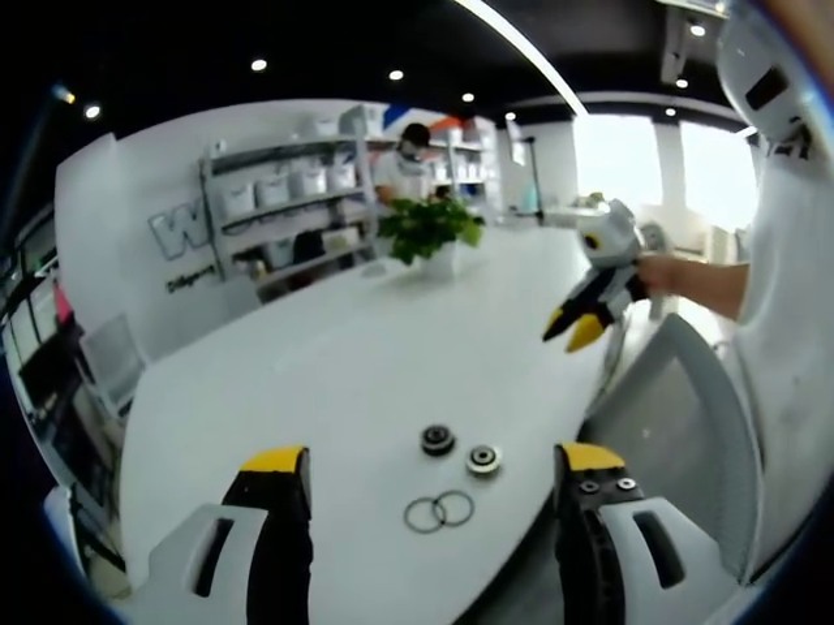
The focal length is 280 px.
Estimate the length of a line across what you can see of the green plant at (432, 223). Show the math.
Actual span ≈ 29.4 cm
Edge pixels: (385, 237), (468, 214)
Span in pixels = sqrt((468 - 385)^2 + (237 - 214)^2) = 86 px
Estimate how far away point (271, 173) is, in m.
2.164
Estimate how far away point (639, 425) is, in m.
0.214
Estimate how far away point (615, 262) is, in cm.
27.7
